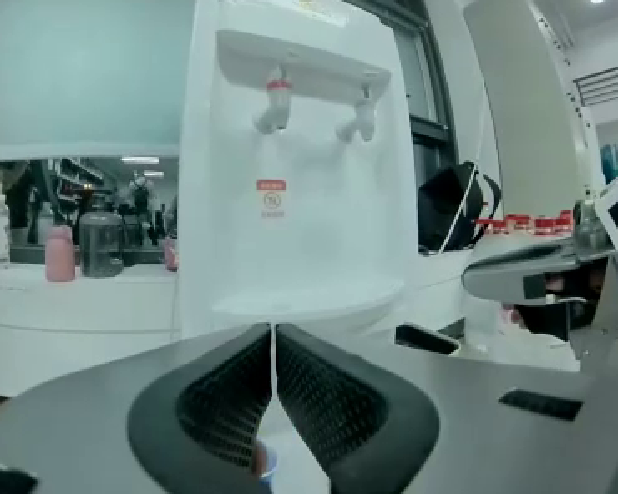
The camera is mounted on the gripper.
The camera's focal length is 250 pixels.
deeper of pixel (139,80) and pixel (308,244) ... pixel (139,80)
3D distance between pixel (321,266) and pixel (136,311) ... 447 mm
range pixel (137,254) to pixel (139,80) ... 631 mm
camera depth of pixel (288,24) ... 216 mm
camera depth of pixel (393,299) ... 286 mm
